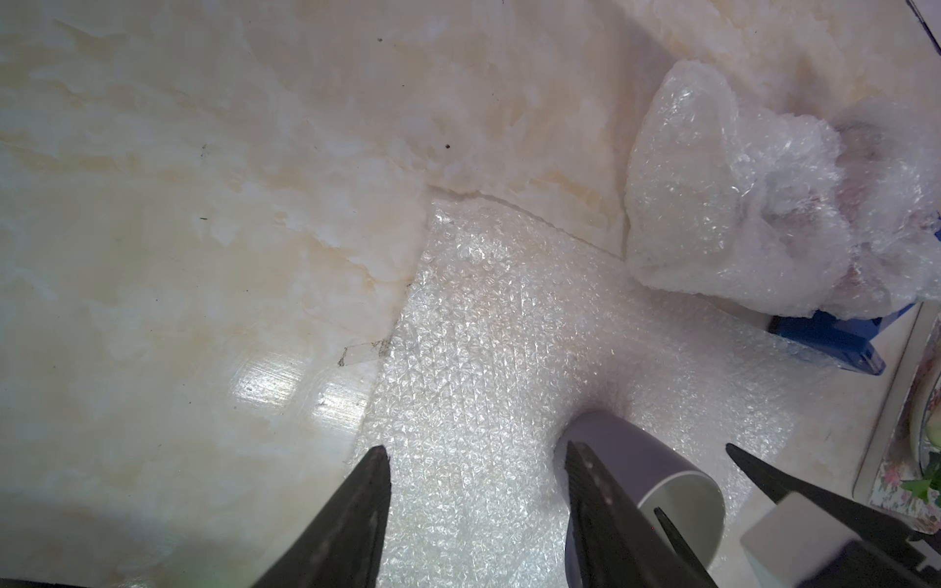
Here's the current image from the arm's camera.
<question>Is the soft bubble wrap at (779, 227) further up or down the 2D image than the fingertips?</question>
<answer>up</answer>
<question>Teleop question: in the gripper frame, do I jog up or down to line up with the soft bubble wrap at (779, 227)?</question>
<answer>up</answer>
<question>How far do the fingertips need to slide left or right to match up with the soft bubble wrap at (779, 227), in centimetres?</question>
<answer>20.5 centimetres right</answer>
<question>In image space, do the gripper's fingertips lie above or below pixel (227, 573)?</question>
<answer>above</answer>
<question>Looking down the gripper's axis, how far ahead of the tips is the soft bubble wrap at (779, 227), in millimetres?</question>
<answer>149 millimetres</answer>
